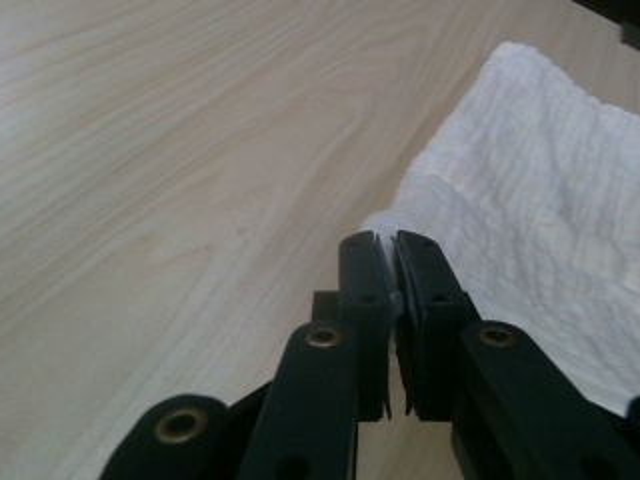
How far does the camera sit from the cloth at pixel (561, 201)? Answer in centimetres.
Around 21.3 centimetres.
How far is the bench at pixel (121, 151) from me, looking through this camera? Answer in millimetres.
Around 191 millimetres.
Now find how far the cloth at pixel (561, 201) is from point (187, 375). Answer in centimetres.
Around 19.0 centimetres.
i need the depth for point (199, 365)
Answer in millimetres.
Around 148 millimetres.
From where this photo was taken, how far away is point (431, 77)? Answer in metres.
Around 0.275 metres.
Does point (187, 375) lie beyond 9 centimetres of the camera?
Yes.
